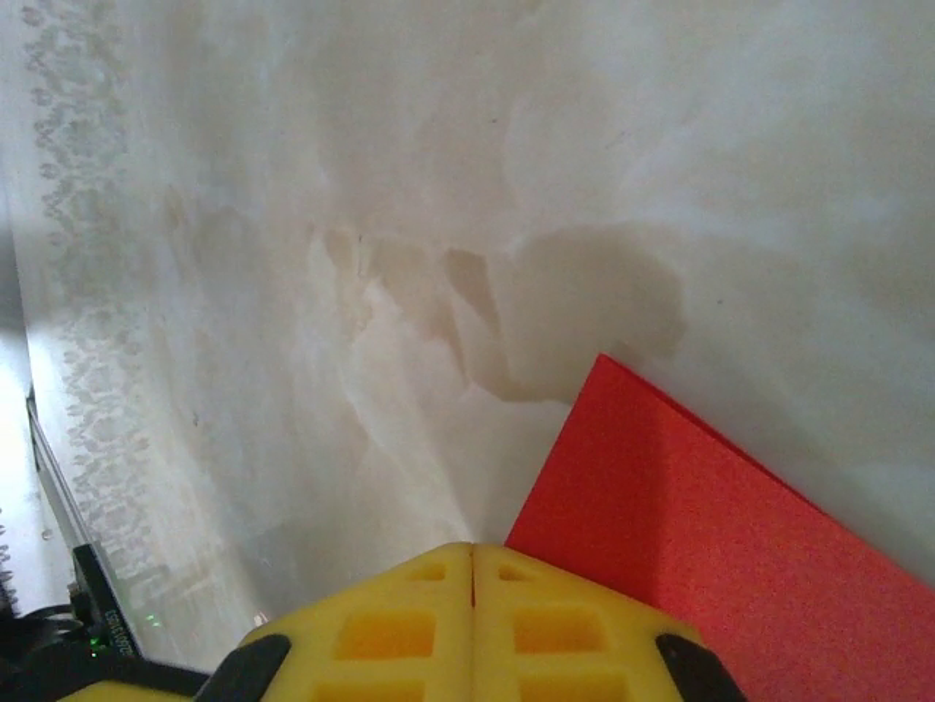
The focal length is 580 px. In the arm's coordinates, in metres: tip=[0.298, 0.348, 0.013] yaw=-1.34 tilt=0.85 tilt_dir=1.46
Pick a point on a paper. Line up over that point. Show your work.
Paper: pixel (731, 556)
Going straight down, the gripper lands at: (486, 566)
Offset right in the picture ≈ 0.040 m
Offset up in the picture ≈ 0.019 m
Picture right, in the arm's axes = (cos(yaw), sin(yaw)) = (cos(-1.34), sin(-1.34)) = (0.229, -0.973)
Picture up, in the arm's axes = (-sin(yaw), cos(yaw)) = (0.973, 0.229)
Move = offset right · picture right + offset up · picture up = 0.040 · (0.229, -0.973) + 0.019 · (0.973, 0.229) = (0.028, -0.035) m
Goal = tip + move = (0.298, 0.348) + (0.028, -0.035) = (0.326, 0.313) m
Distance to move = √(0.028² + (-0.035)²) = 0.045 m
Lined up to begin with (within 0.02 m)? 0.045 ≥ 0.02, so no
